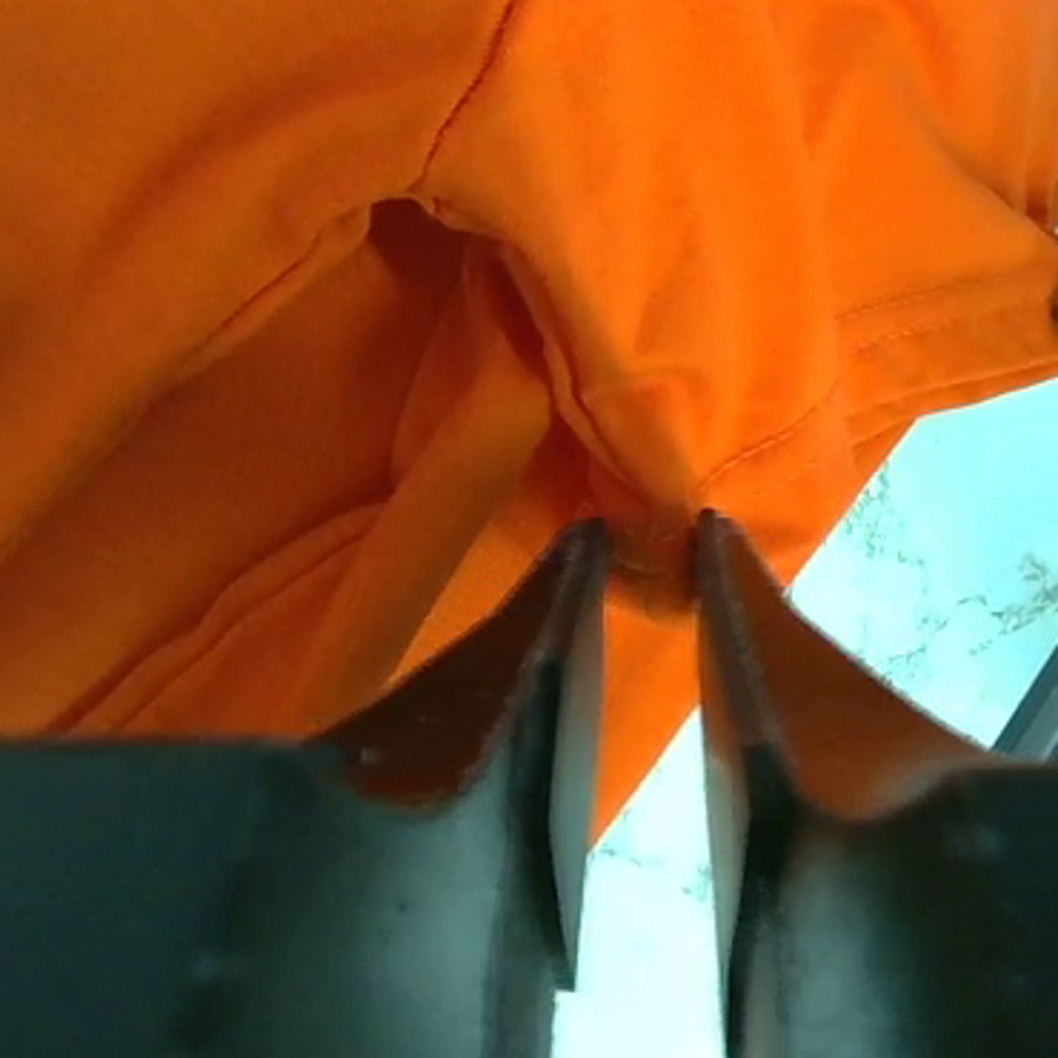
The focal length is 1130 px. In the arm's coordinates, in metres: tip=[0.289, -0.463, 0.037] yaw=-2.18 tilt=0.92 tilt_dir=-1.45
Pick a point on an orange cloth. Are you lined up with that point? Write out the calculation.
Orange cloth: pixel (313, 158)
Spot straight below the gripper: (644, 547)
Offset right in the image ≈ -0.039 m
Offset up in the image ≈ 0.054 m
Image right, in the arm's axes = (cos(yaw), sin(yaw)) = (cos(-2.18), sin(-2.18)) = (-0.572, -0.820)
Image up, in the arm's axes = (-sin(yaw), cos(yaw)) = (0.820, -0.572)
Move = offset right × image right + offset up × image up = -0.039 × (-0.572, -0.820) + 0.054 × (0.820, -0.572) = (0.067, 0.001) m
Goal = tip + move = (0.289, -0.463) + (0.067, 0.001) = (0.356, -0.462) m
Distance to move = √(0.067² + 0.001²) = 0.067 m
Lined up (within 0.02 m)? 0.067 ≥ 0.02, so no
